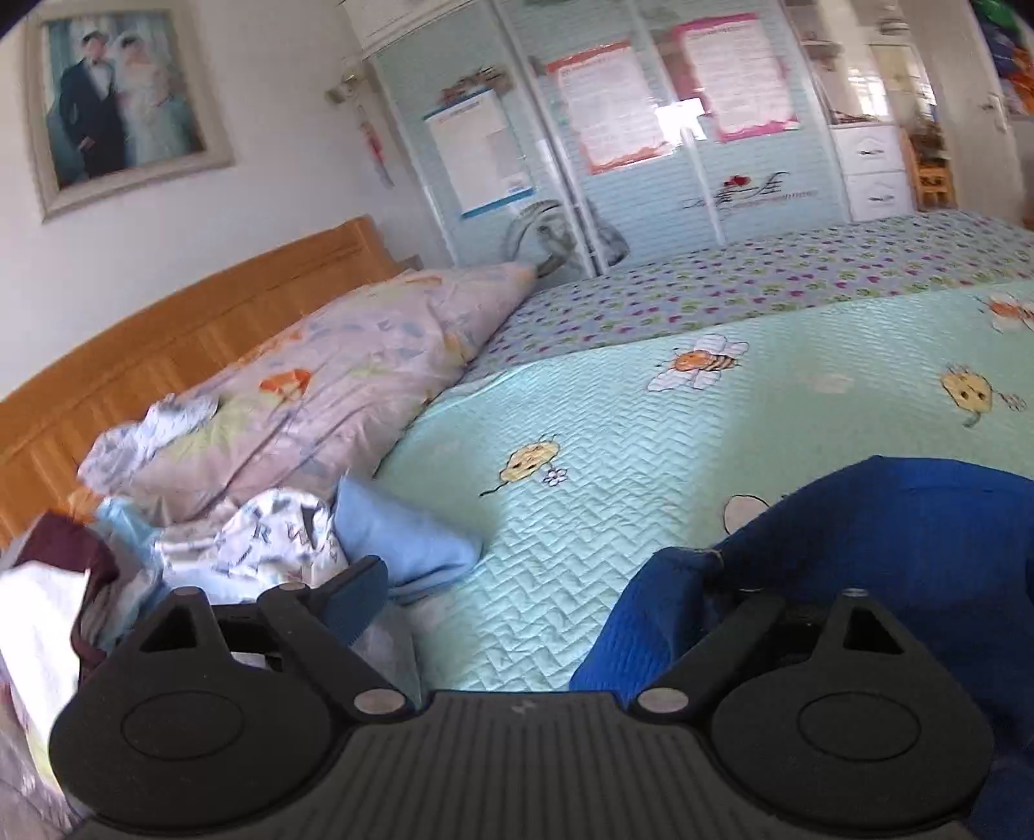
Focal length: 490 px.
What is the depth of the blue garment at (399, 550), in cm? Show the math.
Physical size ≈ 13.9 cm
Edge pixels: (334, 519), (457, 579)
Apparent size = √((457 - 334)² + (579 - 519)²) = 137 px
Distance from the camera = focal length × physical size / apparent size = 490 × 13.9 / 137 = 49.7 cm
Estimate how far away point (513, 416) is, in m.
0.763
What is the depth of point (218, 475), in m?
0.613
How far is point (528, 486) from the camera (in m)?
0.571
